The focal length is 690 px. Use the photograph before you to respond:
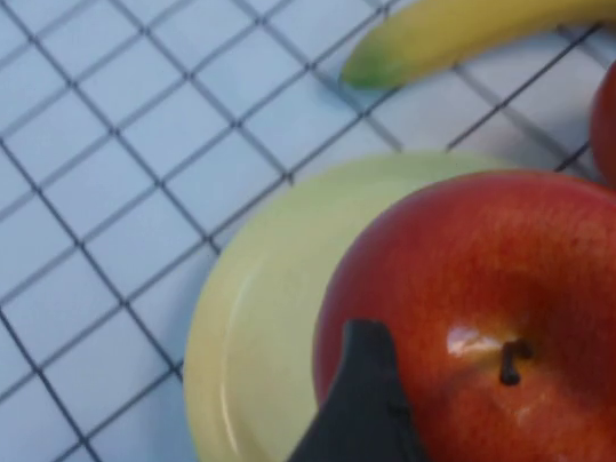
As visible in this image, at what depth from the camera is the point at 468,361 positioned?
118mm

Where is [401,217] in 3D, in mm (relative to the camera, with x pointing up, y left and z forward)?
(3, -18, 133)

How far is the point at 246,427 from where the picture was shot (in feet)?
0.924

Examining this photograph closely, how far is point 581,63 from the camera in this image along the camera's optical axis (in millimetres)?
321

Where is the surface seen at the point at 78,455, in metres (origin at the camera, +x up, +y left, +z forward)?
(-0.095, 0.097, 0.296)

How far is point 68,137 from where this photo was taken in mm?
352

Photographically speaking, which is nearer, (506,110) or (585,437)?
(585,437)

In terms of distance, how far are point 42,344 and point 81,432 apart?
0.045 m

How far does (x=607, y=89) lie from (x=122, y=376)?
8.92 inches

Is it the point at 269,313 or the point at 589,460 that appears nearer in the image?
the point at 589,460

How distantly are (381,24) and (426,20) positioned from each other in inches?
0.81

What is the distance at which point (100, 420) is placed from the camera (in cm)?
29.9

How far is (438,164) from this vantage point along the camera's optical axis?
0.981ft

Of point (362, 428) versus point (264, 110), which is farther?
point (264, 110)

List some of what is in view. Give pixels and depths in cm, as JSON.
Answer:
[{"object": "plate", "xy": [264, 300], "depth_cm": 30.0}, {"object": "apple", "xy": [516, 321], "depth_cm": 12.0}]

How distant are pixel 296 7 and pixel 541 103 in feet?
0.433

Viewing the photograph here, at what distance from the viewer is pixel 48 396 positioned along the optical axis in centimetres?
30.7

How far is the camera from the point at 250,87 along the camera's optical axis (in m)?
0.345
